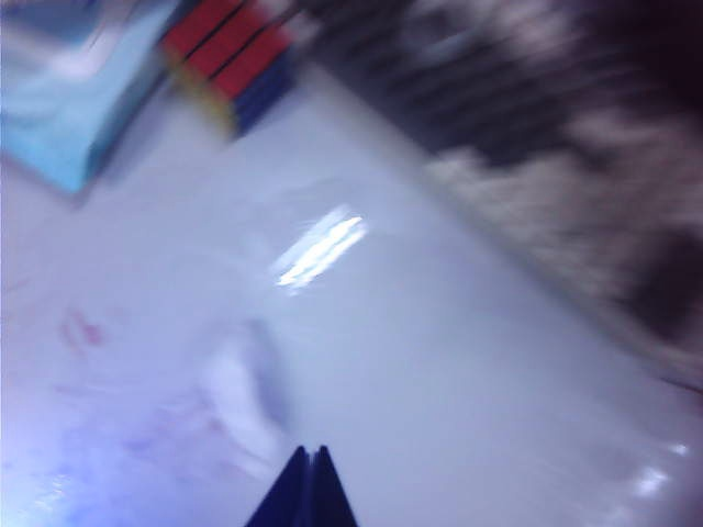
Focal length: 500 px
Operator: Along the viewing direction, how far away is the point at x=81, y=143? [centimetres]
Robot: Estimated at 31.1 centimetres.
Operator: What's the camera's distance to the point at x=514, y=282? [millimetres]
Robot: The point at x=514, y=282 sits about 379 millimetres away.
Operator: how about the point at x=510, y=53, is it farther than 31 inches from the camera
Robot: No.
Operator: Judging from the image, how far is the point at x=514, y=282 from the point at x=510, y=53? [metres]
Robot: 0.162 metres or so.
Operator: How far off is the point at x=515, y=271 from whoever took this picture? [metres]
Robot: The depth is 0.379 metres.
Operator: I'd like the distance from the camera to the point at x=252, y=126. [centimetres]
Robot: Maybe 36.6 centimetres.
